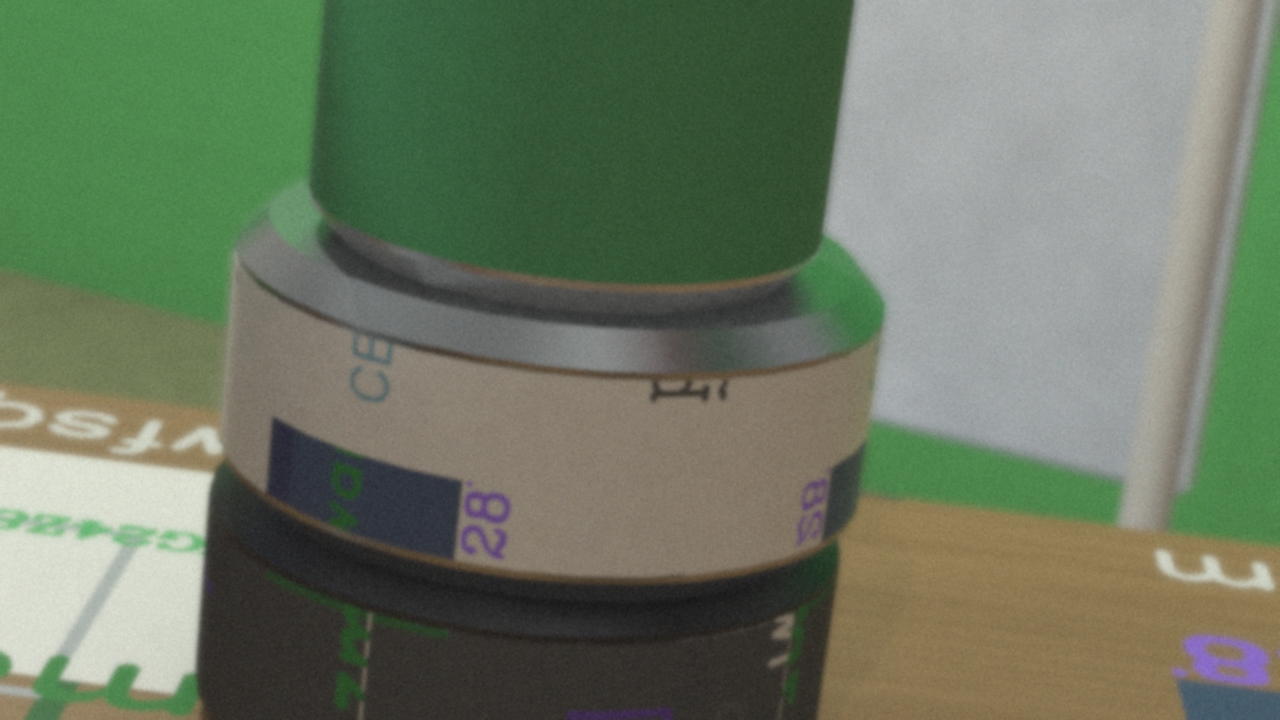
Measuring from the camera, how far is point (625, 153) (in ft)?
1.178

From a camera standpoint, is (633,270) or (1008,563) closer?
(633,270)

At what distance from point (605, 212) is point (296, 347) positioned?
0.043 metres

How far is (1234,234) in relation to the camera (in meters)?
1.645

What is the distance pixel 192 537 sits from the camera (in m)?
0.473

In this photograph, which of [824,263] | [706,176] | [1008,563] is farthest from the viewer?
[1008,563]

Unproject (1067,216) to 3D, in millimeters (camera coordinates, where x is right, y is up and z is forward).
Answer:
(233, 78, 1676)

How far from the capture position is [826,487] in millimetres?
386

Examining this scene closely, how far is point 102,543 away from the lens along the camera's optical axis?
0.467 metres

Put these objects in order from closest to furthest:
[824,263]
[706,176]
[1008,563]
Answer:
[706,176], [824,263], [1008,563]

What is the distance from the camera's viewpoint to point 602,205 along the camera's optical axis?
36.1 centimetres

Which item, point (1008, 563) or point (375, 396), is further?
point (1008, 563)

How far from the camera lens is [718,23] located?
0.357 m

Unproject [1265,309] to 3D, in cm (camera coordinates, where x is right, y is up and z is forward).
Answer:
(61.1, 4.9, 300.5)

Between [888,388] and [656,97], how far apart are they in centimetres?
139.3

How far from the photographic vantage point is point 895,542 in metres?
0.506

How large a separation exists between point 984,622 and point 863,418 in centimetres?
9.4

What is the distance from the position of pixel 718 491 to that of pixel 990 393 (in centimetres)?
136.0

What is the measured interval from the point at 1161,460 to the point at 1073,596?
1202mm

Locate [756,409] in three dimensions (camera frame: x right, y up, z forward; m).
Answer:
(0.014, -0.006, 0.371)

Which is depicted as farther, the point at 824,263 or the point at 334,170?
the point at 824,263

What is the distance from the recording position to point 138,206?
351.2 centimetres

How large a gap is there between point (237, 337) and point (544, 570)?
0.172ft
